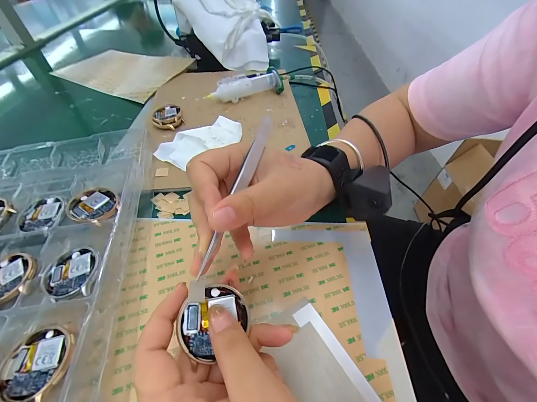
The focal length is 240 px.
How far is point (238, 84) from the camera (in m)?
0.41
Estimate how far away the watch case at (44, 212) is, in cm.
24.6
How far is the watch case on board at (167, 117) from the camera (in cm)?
37.8
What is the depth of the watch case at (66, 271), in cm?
20.6
